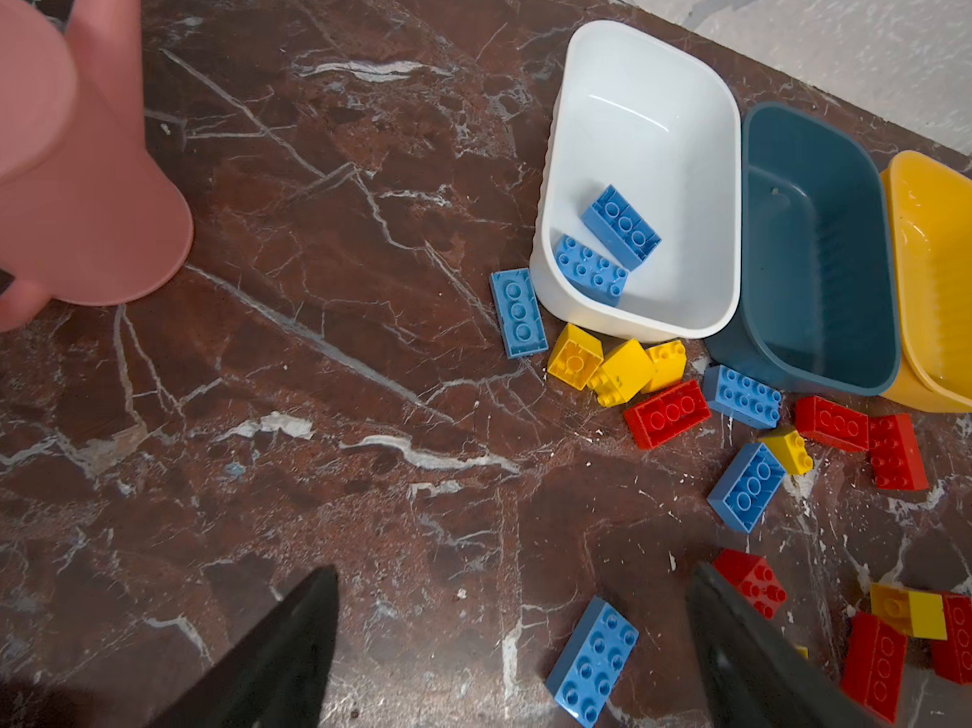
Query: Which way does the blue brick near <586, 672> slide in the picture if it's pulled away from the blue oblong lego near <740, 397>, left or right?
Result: left
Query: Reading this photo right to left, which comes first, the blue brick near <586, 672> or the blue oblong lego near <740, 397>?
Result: the blue oblong lego
